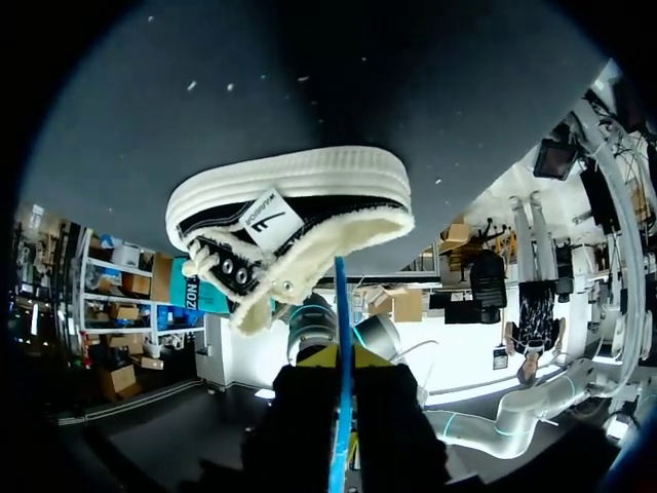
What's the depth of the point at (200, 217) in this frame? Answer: 152 mm
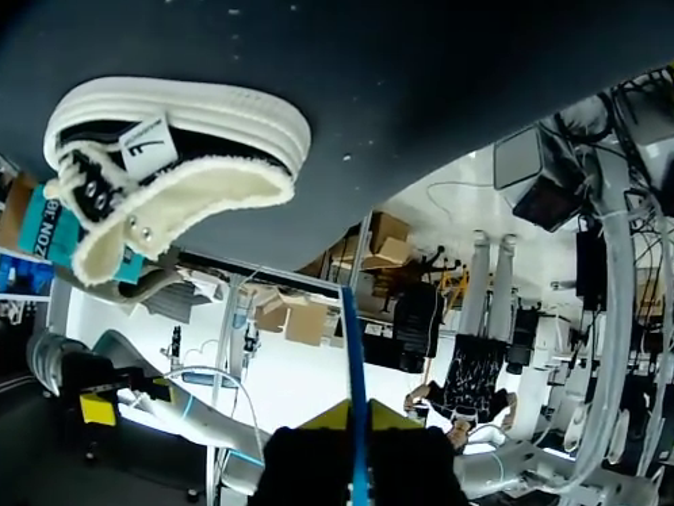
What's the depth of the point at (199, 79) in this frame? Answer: 139 mm
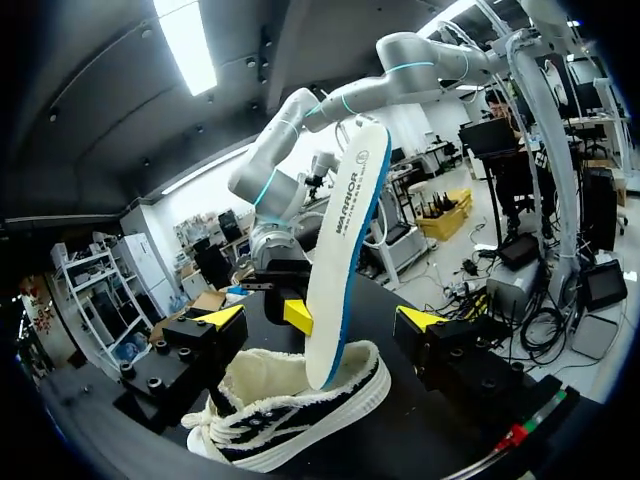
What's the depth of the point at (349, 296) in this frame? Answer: 149 mm
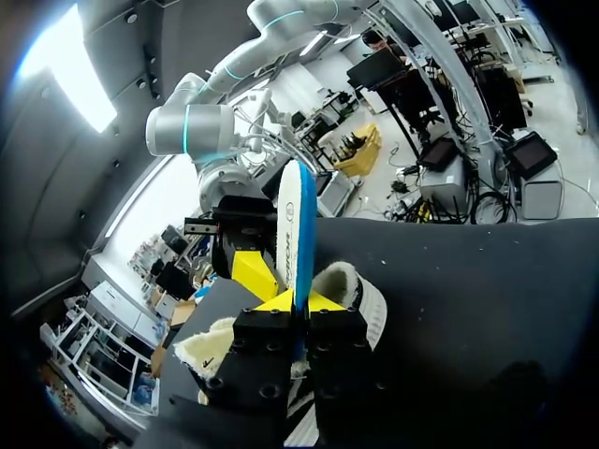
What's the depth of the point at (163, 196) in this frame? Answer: 3771 mm
